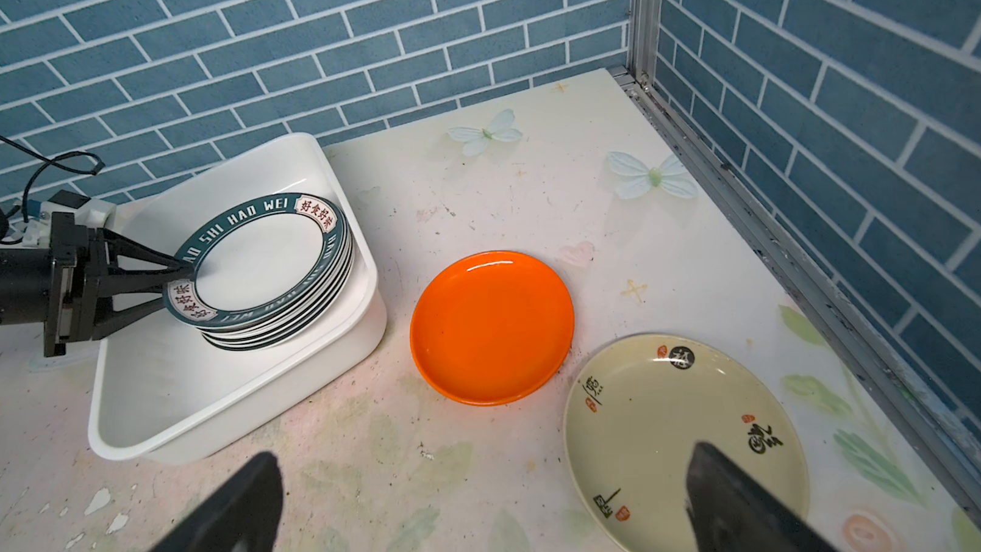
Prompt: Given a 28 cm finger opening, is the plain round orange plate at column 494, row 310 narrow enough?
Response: Yep.

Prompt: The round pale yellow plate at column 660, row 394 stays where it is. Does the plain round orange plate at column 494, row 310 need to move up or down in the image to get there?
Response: Down.

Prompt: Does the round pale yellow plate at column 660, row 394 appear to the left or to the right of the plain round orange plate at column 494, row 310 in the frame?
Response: Right.

